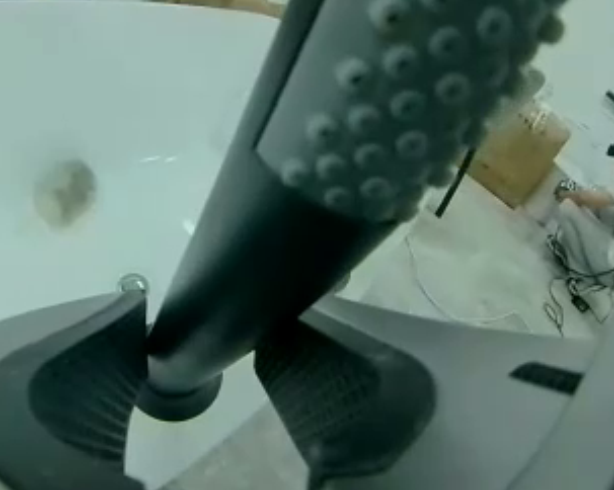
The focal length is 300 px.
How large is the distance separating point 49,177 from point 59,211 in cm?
8.5

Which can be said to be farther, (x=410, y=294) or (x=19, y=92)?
(x=410, y=294)

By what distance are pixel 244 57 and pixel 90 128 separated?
53.6 centimetres

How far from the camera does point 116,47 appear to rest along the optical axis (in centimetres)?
49.0

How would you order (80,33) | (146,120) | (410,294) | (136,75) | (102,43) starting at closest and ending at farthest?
(80,33), (102,43), (136,75), (146,120), (410,294)

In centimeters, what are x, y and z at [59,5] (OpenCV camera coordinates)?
(-46.1, -45.8, 33.3)

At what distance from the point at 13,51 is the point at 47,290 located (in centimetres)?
48.8

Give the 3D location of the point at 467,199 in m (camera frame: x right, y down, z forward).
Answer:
(0.942, -0.218, 1.842)

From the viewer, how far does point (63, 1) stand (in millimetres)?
336

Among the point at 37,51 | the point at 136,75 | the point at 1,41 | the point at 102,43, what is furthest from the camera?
the point at 136,75

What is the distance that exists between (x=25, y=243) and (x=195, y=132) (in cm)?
60.0

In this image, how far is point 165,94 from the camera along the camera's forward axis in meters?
0.682

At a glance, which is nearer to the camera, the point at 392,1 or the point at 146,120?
the point at 392,1

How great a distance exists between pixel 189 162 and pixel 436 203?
1292 millimetres

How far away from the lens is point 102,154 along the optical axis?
24.40 inches

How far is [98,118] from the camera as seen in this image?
55.6 centimetres

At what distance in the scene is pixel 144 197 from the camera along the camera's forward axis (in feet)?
2.280

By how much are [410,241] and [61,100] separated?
130.4cm

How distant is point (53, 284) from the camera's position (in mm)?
466

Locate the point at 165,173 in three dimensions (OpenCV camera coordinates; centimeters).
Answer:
(-38.8, -18.9, 77.4)

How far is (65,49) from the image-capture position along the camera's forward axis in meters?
0.396

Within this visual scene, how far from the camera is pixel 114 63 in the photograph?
0.509 m

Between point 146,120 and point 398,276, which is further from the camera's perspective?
point 398,276
